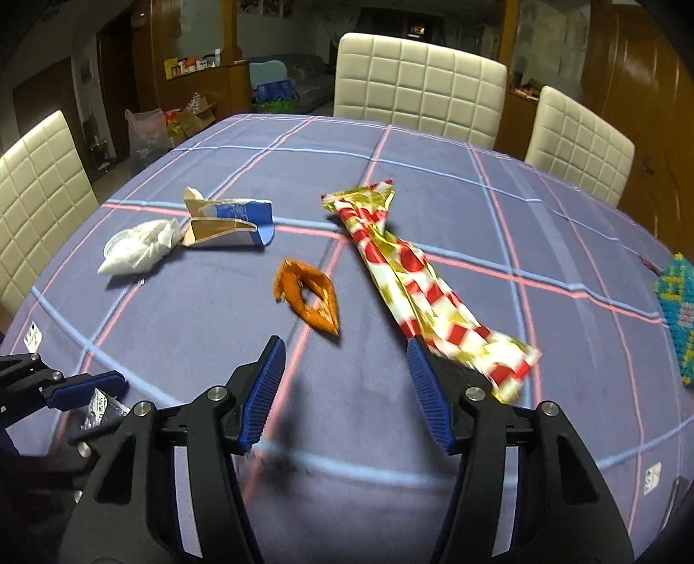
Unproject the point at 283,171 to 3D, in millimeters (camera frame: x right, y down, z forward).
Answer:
(-75, -127, 293)

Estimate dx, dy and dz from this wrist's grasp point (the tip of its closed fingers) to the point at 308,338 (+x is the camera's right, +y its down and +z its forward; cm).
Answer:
(-2.3, -0.1, 2.7)

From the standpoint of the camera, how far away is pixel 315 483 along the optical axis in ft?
0.332

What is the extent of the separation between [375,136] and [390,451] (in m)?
0.425

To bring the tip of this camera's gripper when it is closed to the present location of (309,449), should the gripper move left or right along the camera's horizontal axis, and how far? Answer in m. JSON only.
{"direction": "left", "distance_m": 0.020}

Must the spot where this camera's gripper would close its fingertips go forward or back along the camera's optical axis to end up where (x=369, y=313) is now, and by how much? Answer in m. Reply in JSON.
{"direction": "forward", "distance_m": 0.041}

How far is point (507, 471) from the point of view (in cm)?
10.1

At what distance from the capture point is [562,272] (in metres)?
0.212

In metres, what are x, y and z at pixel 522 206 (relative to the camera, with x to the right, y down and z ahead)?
(0.232, -0.094, 0.288)

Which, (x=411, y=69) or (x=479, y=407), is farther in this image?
(x=411, y=69)

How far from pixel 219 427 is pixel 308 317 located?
0.100 metres

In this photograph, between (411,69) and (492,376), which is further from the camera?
(411,69)

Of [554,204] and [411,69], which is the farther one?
[411,69]

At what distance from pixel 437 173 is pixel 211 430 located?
0.351 metres

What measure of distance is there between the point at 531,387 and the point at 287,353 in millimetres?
160

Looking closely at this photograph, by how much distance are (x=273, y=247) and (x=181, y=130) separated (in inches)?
92.99

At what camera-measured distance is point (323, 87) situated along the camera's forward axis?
3175 millimetres

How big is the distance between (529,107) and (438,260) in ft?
6.105

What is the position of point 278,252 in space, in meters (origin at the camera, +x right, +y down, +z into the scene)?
(-0.052, -0.020, 0.202)

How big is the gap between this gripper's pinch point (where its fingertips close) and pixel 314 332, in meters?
0.036

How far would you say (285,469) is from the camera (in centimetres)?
10.5

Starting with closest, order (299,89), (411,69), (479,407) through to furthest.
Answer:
(479,407)
(411,69)
(299,89)

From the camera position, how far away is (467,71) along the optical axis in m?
0.418

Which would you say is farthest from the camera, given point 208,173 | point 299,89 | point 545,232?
point 299,89

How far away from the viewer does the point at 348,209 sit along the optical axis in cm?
20.2

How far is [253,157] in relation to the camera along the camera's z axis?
321 mm

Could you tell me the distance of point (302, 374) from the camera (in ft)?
0.461
